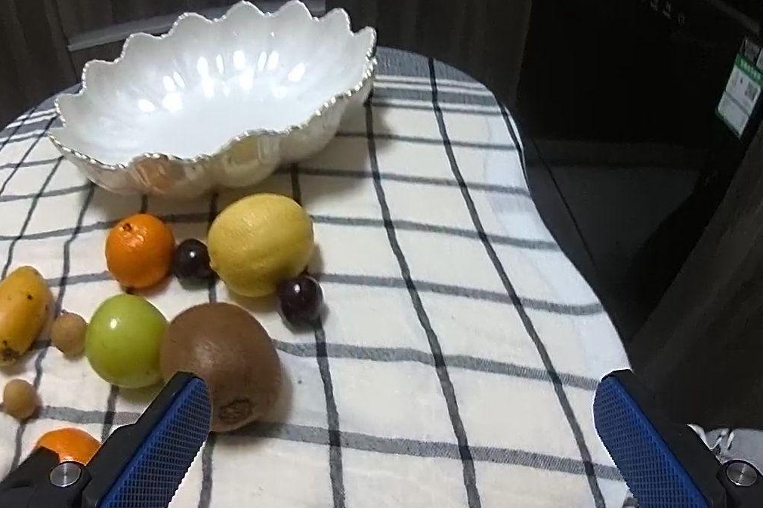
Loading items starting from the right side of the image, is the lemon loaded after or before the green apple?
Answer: before
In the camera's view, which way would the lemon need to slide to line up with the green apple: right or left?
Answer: left
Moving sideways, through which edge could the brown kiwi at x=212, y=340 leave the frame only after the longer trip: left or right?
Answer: right
